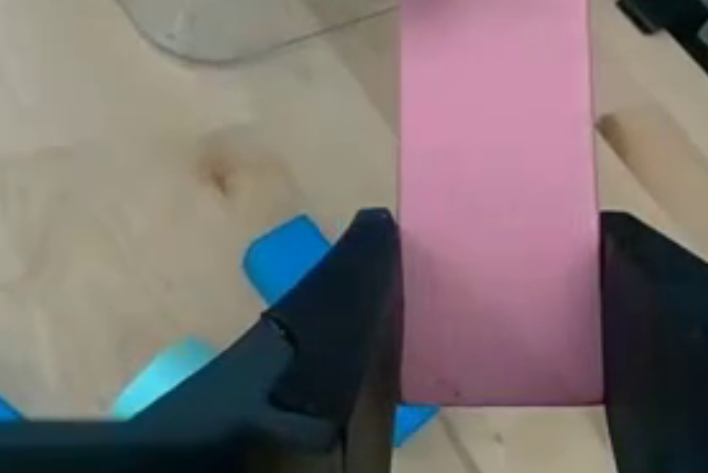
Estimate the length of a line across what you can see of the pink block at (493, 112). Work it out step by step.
Physical size ≈ 2.3 cm
Endpoints: (400, 114), (592, 111)
Size in pixels = √((592 - 400)² + (114 - 111)²) = 192 px
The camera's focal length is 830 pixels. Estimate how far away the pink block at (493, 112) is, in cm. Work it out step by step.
Distance from the camera = focal length · physical size / size in pixels = 830 · 2.3 / 192 = 9.9 cm
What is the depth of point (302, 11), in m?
0.356
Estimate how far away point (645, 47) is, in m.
0.421
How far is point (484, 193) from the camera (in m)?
0.099
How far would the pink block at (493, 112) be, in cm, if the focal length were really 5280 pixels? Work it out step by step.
Distance from the camera = focal length · physical size / size in pixels = 5280 · 2.3 / 192 = 63.2 cm
